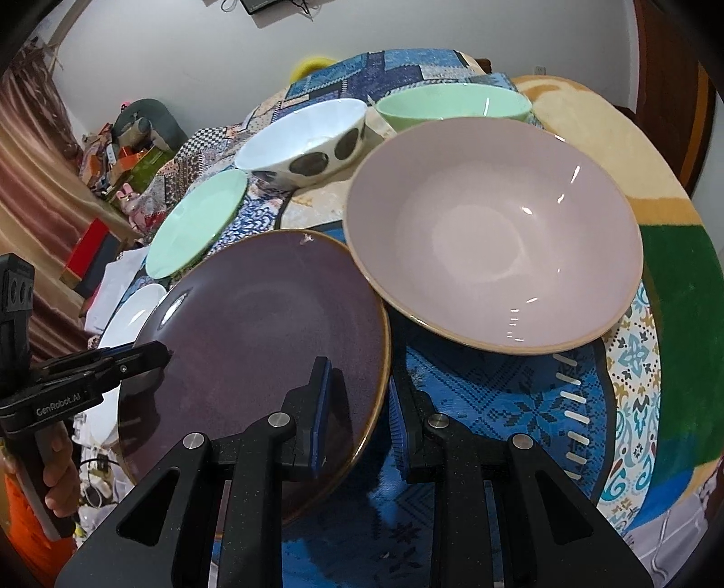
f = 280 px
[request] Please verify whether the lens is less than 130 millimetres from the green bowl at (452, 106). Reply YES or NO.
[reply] NO
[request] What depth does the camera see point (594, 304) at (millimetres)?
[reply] 88
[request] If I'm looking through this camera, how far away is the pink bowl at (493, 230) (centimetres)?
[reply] 15.5
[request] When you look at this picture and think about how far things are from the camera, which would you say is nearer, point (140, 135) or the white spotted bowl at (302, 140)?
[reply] white spotted bowl at (302, 140)
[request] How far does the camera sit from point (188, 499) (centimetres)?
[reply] 4.4
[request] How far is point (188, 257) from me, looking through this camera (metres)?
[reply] 0.274
